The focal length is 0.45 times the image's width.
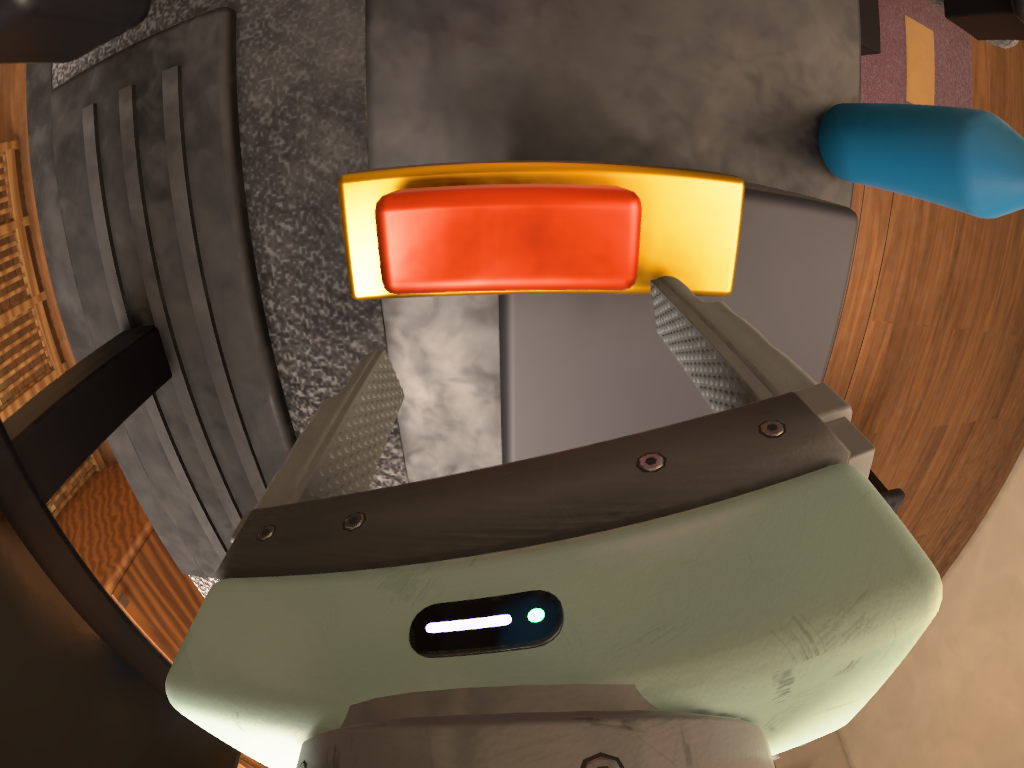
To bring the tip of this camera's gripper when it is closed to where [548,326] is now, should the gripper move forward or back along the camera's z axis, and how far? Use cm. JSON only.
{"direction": "forward", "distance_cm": 3.5}

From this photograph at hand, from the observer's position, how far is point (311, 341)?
343mm

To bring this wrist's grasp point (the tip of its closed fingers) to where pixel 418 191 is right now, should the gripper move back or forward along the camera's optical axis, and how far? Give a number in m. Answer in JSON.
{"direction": "back", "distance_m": 0.045}

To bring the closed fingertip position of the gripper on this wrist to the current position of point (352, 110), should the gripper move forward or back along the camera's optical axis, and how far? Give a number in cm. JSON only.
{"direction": "forward", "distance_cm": 7.6}

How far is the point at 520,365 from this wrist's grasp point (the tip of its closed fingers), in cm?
4.6

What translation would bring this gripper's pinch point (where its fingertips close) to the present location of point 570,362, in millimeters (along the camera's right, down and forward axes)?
(26, 7, 45)

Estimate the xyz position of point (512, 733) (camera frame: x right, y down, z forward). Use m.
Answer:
(0.000, 0.029, 0.030)

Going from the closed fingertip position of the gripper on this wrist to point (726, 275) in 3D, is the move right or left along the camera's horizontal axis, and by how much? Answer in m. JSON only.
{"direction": "right", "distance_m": 0.085}

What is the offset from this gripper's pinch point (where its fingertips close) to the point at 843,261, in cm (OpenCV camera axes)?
(17.8, -4.9, 1.6)

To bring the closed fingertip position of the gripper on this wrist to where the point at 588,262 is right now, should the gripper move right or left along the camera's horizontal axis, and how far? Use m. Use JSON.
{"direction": "right", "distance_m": 0.022}

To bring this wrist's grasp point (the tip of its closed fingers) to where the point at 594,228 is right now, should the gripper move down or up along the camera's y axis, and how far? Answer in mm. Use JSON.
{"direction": "up", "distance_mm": 32}

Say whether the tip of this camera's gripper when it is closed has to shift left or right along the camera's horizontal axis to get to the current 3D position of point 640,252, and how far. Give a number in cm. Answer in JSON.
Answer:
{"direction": "right", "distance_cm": 4.6}

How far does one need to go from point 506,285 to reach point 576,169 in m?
0.051

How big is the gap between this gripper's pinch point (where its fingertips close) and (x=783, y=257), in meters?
0.144

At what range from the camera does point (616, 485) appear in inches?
2.58

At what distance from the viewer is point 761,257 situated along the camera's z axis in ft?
0.663

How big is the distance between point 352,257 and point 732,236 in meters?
0.151

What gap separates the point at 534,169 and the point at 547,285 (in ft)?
0.145

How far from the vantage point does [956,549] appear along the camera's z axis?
6.148ft

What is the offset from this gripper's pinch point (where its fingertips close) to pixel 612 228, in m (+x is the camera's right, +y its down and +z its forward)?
(0.029, -0.033, -0.043)
